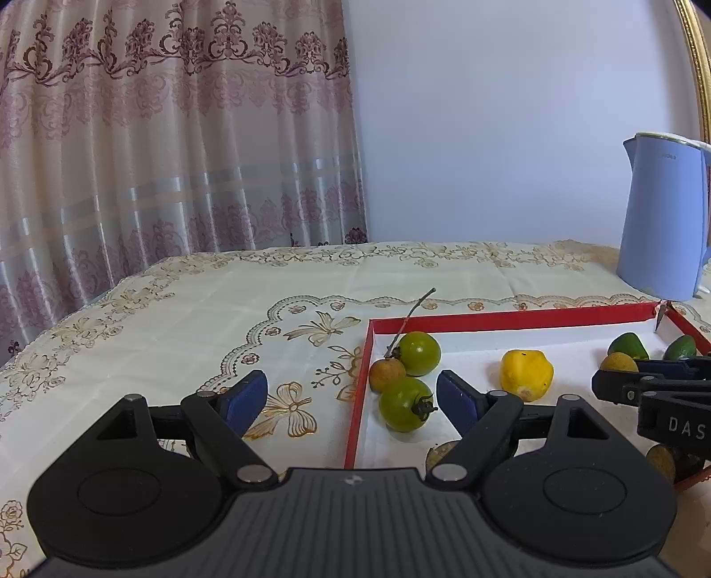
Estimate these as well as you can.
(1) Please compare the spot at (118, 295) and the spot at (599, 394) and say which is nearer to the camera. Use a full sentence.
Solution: In the comparison between the spot at (118, 295) and the spot at (599, 394), the closer to the camera is the spot at (599, 394).
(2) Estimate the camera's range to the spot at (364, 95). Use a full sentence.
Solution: The spot at (364, 95) has a depth from the camera of 112.8 centimetres.
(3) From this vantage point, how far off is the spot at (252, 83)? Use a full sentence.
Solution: Looking through the camera, the spot at (252, 83) is about 81.8 centimetres away.
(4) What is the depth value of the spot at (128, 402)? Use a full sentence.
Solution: Along the camera's viewing axis, the spot at (128, 402) is 8.0 centimetres out.
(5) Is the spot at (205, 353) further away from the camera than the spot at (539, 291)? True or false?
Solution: False
